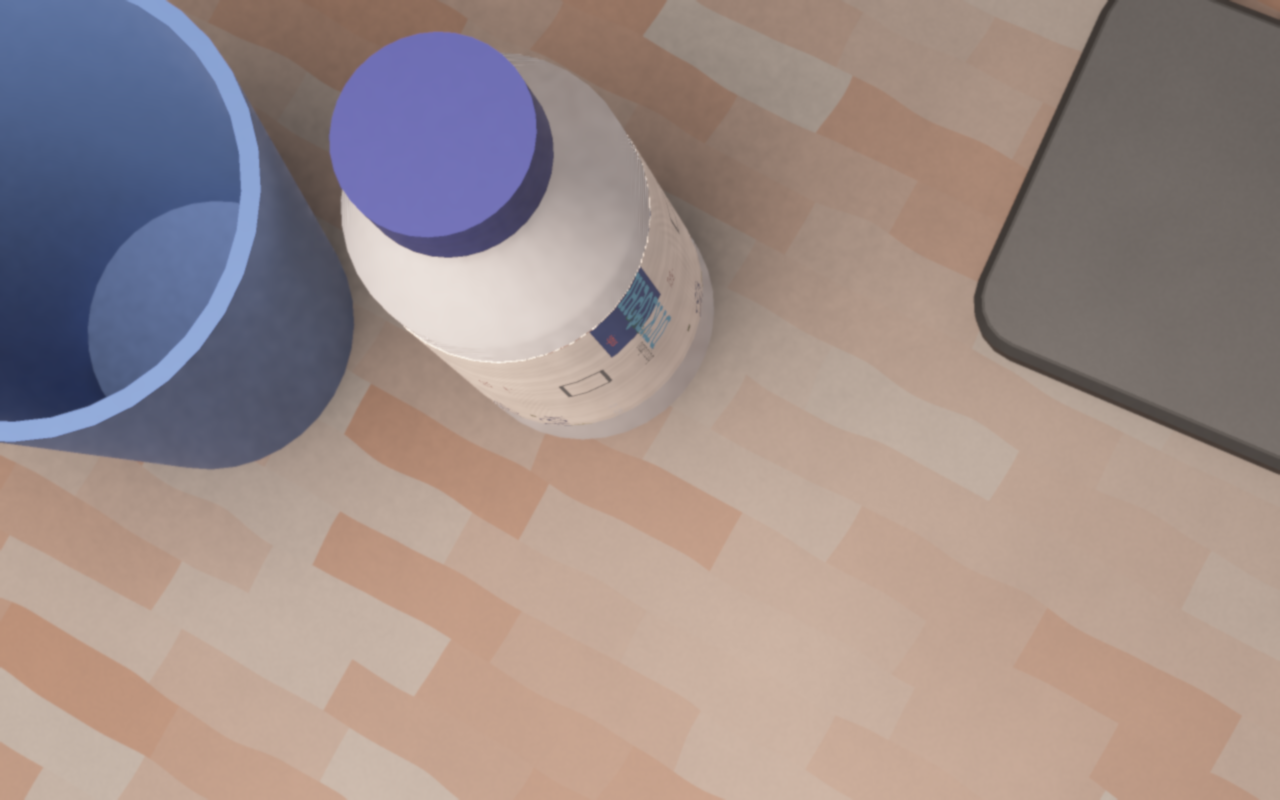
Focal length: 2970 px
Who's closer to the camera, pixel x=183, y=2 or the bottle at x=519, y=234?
The bottle at x=519, y=234.
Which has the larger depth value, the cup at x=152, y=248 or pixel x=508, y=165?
The cup at x=152, y=248.
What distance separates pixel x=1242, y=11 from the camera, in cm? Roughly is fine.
Around 52 cm.
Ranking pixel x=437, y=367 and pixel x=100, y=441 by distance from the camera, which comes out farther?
Pixel x=437, y=367.
